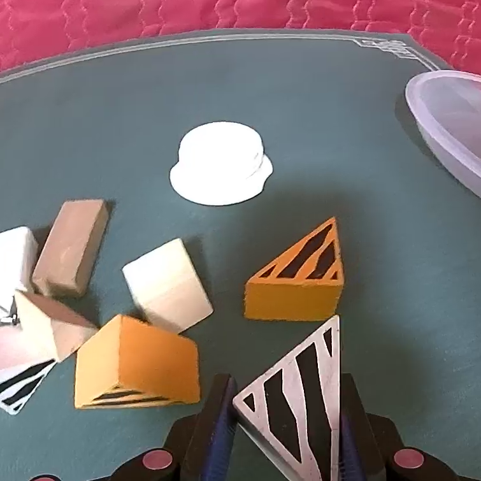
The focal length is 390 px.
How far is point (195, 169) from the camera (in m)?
0.22
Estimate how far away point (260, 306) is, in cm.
17.3
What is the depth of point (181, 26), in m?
0.42
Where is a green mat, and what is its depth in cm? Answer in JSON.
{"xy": [444, 344], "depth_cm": 18.4}
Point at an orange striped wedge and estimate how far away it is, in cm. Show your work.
Location: (299, 274)
Edges: (260, 269), (343, 269)
Size in the image = 343 - 260 = 83 px
Real size: about 3.6 cm
Depth = focal length * real size / size in the image = 390 * 3.6 / 83 = 16.9 cm
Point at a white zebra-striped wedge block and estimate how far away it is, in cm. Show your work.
Location: (297, 411)
Edges: (237, 414), (340, 414)
Size in the image = 340 - 237 = 103 px
Real size: about 2.6 cm
Depth = focal length * real size / size in the image = 390 * 2.6 / 103 = 9.8 cm
